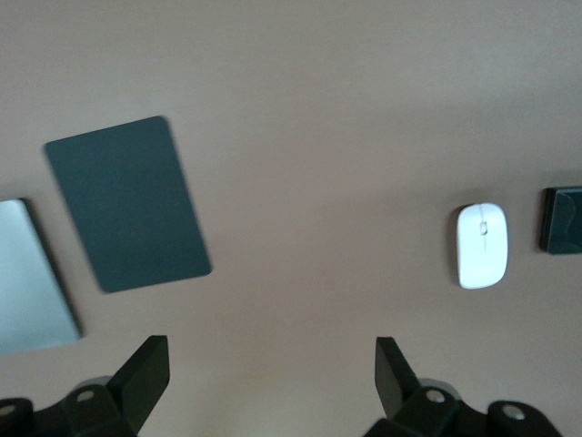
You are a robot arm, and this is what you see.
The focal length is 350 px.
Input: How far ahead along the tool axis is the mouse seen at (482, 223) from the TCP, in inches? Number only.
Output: 10.3
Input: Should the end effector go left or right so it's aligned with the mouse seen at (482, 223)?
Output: right
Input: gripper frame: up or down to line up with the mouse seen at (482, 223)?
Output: up
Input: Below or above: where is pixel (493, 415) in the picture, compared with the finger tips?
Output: below
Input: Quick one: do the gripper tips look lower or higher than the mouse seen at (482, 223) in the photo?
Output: lower
